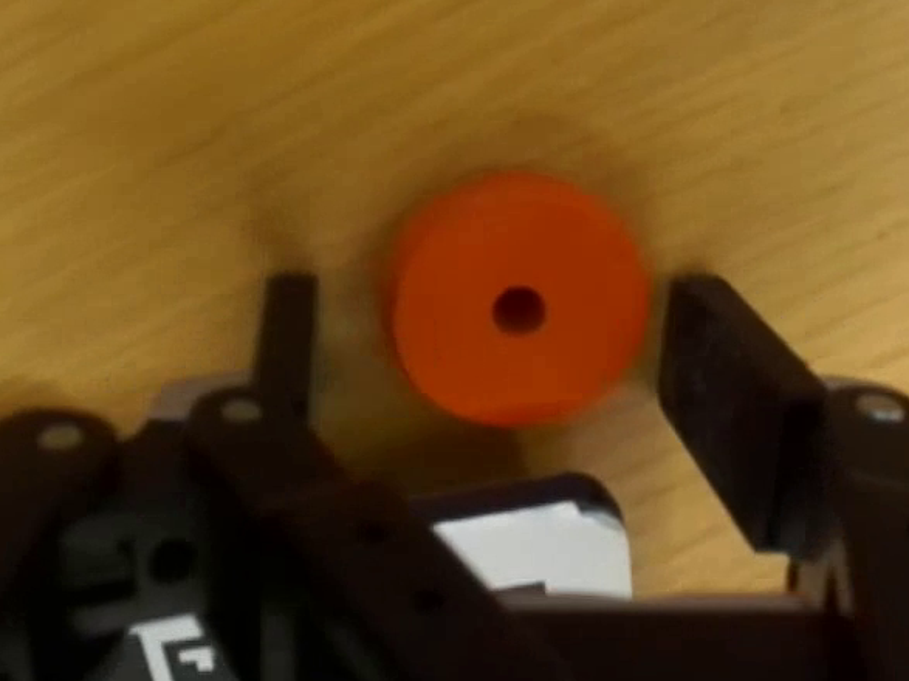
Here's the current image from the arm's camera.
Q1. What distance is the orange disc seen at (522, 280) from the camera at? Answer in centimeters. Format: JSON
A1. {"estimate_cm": 16}

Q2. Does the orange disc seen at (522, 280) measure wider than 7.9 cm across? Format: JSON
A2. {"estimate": false}

